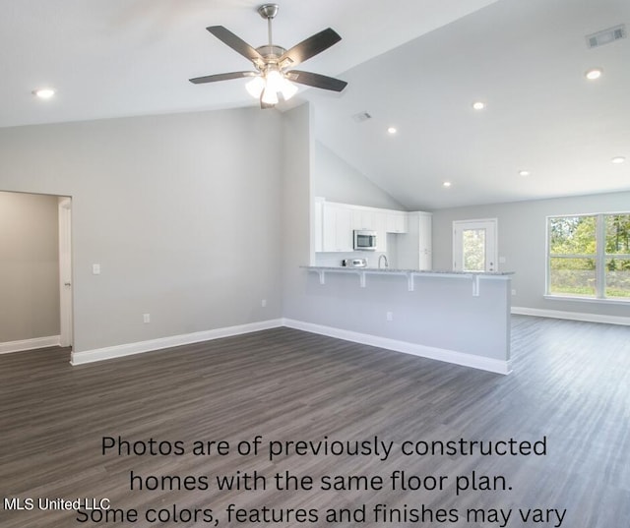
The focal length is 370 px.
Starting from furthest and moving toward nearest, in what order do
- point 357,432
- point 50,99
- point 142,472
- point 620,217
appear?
point 620,217 → point 50,99 → point 357,432 → point 142,472

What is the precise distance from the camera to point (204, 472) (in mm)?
2283

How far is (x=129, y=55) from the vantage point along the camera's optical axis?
2.68 m

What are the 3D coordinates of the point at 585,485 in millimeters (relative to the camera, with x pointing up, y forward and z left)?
(-1278, 2135, -1559)

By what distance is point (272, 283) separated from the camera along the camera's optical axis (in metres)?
6.45

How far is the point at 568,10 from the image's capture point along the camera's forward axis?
3.43 meters

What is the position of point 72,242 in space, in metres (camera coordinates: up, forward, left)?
(0.26, 4.43, 2.90)

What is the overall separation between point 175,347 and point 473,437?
13.2 feet

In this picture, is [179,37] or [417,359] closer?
[179,37]

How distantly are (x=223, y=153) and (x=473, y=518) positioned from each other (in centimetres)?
544

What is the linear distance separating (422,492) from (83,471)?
6.77 ft

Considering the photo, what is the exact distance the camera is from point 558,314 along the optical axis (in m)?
7.37

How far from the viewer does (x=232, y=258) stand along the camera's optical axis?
5.95m

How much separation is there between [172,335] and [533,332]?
18.5 feet

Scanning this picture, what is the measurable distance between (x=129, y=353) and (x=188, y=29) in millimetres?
3971

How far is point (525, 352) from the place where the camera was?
16.0 ft

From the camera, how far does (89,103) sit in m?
3.66

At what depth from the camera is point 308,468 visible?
232 centimetres

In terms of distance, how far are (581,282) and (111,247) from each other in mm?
8219

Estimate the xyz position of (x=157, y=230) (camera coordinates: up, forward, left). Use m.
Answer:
(0.46, 5.12, 2.19)

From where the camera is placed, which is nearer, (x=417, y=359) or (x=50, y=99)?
(x=50, y=99)

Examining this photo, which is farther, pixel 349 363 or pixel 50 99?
pixel 349 363

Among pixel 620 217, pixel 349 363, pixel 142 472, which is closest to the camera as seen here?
pixel 142 472
